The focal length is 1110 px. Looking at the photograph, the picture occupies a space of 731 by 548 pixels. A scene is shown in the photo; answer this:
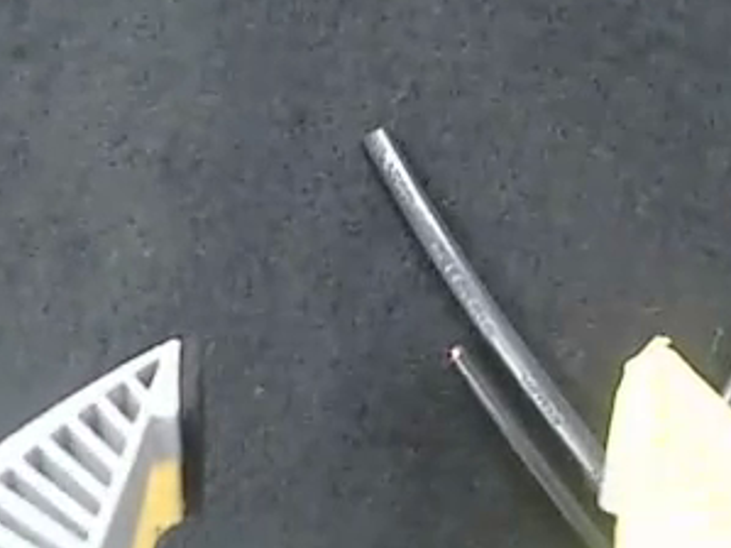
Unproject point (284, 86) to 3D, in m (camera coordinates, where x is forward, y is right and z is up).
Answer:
(0.180, -0.013, 0.031)

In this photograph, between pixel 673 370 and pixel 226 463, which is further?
pixel 226 463

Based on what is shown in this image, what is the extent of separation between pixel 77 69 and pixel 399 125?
2.13 inches

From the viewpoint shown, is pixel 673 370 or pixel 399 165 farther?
pixel 399 165

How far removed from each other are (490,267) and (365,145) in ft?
0.089

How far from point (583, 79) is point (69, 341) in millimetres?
92

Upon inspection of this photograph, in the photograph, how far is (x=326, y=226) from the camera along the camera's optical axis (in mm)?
176

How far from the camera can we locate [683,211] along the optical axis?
0.179 metres

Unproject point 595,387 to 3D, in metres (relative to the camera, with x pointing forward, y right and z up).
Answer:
(0.173, 0.034, -0.017)

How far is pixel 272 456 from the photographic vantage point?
0.169 metres

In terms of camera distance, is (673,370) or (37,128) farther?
(37,128)

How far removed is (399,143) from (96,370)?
6.0 centimetres

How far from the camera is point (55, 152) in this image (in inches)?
6.93

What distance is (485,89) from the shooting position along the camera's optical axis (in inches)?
7.12

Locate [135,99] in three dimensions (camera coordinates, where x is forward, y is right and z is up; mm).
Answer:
(178, -38, 29)

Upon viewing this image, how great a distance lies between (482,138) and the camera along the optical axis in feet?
0.589

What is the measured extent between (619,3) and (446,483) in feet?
0.269

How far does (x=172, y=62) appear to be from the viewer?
179mm

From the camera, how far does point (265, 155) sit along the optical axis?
177 millimetres

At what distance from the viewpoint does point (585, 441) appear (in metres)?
0.170

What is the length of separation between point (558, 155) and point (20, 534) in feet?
0.364
